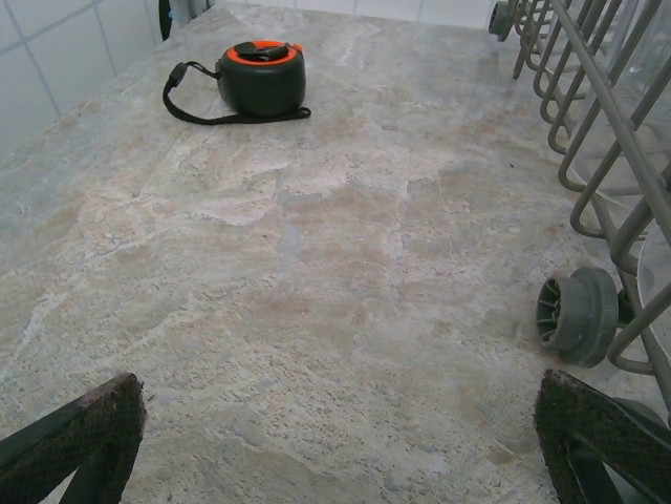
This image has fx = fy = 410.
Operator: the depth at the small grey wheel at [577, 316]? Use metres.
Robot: 0.14 m
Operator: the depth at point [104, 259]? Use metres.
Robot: 0.18 m
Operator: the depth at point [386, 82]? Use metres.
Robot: 0.32 m
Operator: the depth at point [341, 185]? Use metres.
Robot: 0.23 m
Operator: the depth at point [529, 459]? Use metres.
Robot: 0.13 m
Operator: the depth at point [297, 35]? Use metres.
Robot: 0.39 m
